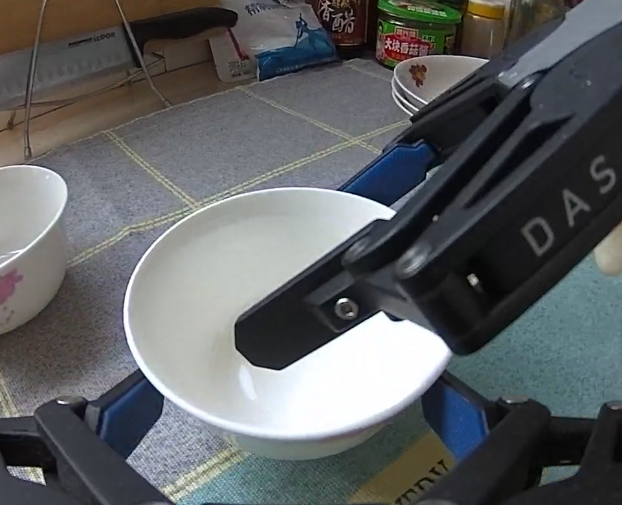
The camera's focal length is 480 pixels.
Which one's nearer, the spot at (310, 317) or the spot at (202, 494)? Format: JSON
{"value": "spot at (310, 317)"}
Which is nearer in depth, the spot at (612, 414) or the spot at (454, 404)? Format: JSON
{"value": "spot at (612, 414)"}
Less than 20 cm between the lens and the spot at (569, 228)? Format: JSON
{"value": true}
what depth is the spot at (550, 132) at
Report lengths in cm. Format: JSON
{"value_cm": 7.7}
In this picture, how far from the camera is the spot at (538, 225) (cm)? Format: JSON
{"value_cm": 7.0}
